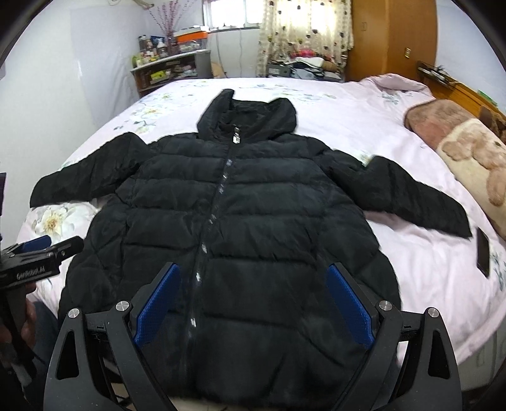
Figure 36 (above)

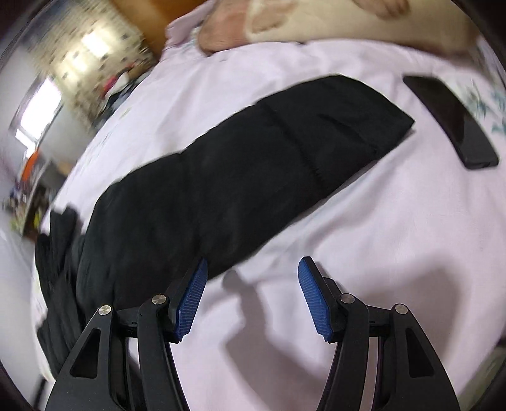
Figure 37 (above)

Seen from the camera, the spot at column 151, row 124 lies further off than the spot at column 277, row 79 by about 12.6 cm.
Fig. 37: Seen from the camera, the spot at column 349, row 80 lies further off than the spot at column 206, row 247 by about 2.1 cm.
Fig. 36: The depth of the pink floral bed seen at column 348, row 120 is 58.6 cm.
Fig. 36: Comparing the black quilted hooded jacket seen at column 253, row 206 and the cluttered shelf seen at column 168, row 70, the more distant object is the cluttered shelf.
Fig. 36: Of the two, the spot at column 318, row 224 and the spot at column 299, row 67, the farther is the spot at column 299, row 67.
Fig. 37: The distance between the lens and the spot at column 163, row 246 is 13.7 cm.
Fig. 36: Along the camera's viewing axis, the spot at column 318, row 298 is 19.9 cm out.
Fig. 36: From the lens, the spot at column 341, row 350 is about 14.9 cm away.
